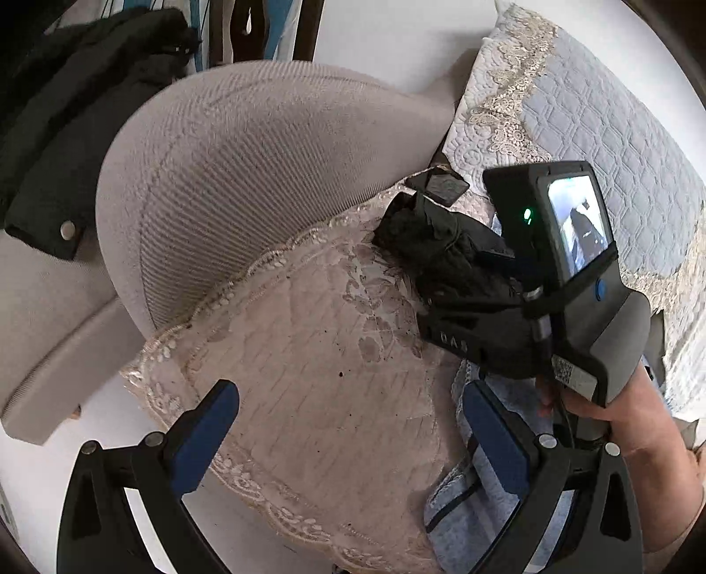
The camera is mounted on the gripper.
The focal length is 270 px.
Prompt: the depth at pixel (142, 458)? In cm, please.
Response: 4.9 centimeters from the camera.

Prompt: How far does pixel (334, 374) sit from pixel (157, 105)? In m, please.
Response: The distance is about 0.182 meters.

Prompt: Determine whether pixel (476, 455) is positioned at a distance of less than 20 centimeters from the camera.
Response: Yes

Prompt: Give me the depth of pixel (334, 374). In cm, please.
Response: It's about 15.5 centimeters away.

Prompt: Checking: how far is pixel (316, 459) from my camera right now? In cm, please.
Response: Around 12.6 centimeters.

